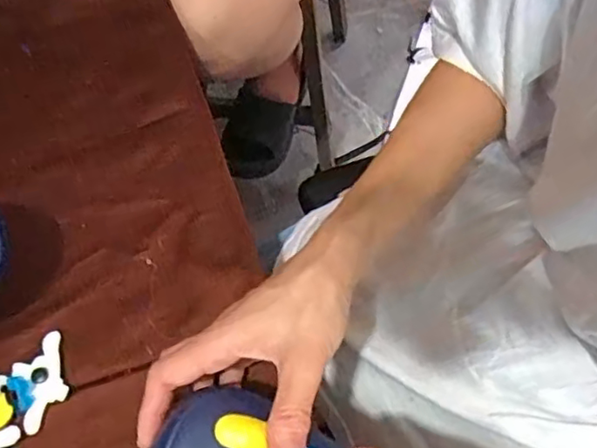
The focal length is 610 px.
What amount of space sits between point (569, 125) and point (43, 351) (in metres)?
0.356

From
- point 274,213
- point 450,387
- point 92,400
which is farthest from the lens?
point 274,213

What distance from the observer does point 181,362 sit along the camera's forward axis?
334 millimetres

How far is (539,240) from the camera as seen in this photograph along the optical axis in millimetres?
426

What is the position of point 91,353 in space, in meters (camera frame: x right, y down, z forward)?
(-0.141, 0.088, 0.413)

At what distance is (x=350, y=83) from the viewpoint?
4.388 feet

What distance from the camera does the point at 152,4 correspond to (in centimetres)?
56.4

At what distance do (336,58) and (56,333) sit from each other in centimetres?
108.6

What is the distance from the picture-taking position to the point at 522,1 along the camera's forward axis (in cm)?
34.6

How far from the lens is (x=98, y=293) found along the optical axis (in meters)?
0.433

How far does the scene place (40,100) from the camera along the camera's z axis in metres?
0.508

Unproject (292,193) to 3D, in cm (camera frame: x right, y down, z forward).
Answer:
(-1.3, -6.3, 124.2)

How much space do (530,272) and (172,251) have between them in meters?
0.253

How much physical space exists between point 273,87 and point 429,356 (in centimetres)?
63.2

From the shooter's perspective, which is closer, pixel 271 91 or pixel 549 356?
pixel 549 356

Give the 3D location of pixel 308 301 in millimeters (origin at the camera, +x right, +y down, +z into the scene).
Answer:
(5, 41, 328)

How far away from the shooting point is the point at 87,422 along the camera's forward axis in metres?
0.393

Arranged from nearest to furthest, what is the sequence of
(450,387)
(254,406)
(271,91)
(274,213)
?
(254,406)
(450,387)
(271,91)
(274,213)

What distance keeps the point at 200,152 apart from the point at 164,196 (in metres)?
0.045

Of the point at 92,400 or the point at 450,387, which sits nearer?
the point at 92,400

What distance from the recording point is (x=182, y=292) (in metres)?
0.435

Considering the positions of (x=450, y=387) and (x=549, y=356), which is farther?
(x=450, y=387)

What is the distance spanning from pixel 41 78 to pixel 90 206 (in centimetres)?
13.7
